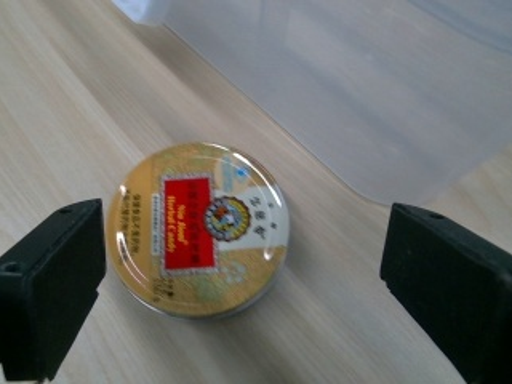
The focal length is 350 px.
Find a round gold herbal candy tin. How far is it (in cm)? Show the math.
Location: (199, 223)
Edges: (197, 143), (197, 317)
Span in the image = 317 - 143 = 174 px
Real span ≈ 6.9 cm
Distance from the camera = focal length × real span / span in the image = 350 × 6.9 / 174 = 13.9 cm
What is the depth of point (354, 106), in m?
0.179
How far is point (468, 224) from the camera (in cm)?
15.1
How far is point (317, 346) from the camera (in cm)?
13.4
